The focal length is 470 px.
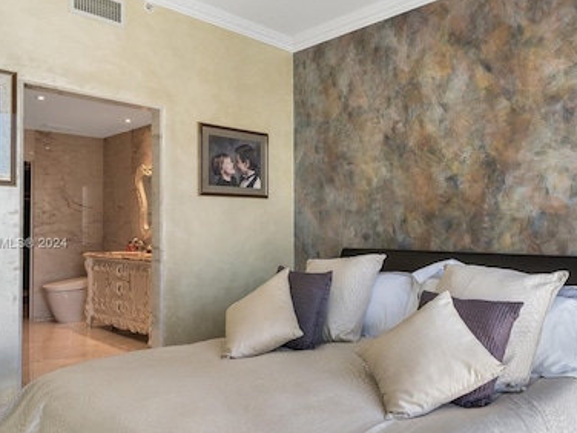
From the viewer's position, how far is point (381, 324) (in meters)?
2.74

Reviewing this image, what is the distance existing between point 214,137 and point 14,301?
190cm

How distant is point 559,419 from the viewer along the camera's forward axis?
5.16 ft

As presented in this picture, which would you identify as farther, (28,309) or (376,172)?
(28,309)

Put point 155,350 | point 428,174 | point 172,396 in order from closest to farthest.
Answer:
point 172,396 < point 155,350 < point 428,174

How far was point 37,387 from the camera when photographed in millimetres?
2197

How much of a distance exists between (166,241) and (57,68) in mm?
1389

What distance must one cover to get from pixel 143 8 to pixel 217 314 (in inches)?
97.9

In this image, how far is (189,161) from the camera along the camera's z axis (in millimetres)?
4074

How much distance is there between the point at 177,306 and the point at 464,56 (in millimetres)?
2955

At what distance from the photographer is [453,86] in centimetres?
338

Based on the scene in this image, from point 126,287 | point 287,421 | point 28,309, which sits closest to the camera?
point 287,421

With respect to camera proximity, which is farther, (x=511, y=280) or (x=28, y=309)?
(x=28, y=309)

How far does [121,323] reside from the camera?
5.75m

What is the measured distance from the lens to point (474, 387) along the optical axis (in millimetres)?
1622

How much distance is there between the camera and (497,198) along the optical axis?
3.07 meters

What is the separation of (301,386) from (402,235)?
2.07 metres

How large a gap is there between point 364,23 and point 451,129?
130 cm

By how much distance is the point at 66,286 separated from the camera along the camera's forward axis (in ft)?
21.7

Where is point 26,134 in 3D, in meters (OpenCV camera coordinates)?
(-3.47, -1.08, 7.08)

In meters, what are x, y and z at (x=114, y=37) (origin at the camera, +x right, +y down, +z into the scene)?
(-1.23, -1.29, 3.74)

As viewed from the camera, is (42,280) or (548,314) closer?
(548,314)

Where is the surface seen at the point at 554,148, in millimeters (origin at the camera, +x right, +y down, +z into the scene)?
(1706, -439, 2793)
